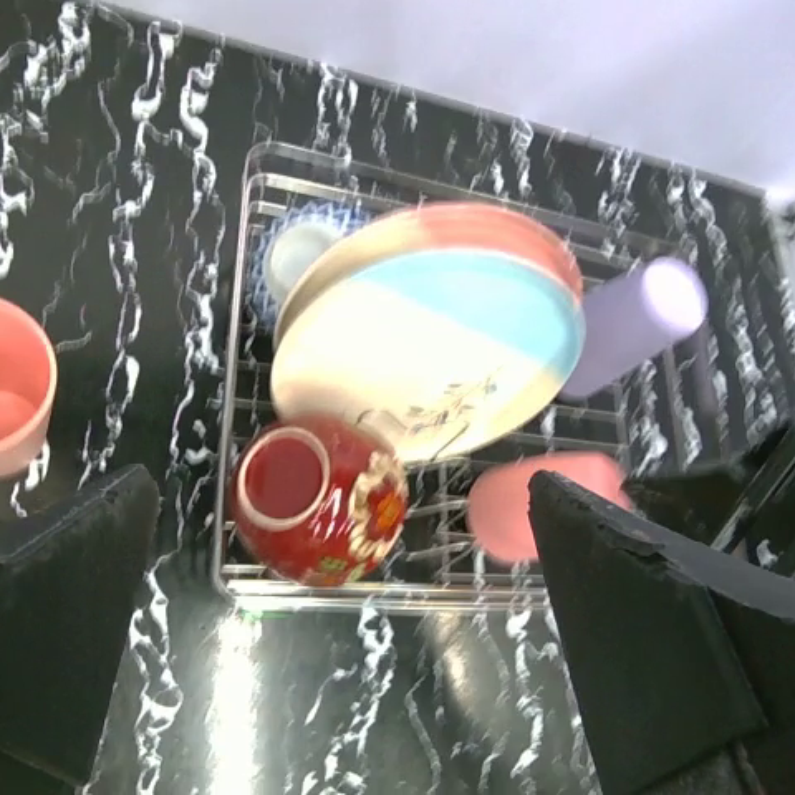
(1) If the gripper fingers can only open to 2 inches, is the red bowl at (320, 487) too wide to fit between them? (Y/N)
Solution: Y
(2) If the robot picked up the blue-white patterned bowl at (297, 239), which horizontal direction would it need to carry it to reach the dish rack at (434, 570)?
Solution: Right
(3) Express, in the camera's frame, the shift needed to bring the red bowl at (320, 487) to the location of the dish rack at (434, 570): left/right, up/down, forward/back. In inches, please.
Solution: Right: 3.3 inches, then down: 3.4 inches, then forward: 5.9 inches
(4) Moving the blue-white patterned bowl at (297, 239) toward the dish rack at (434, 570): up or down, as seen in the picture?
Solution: Down
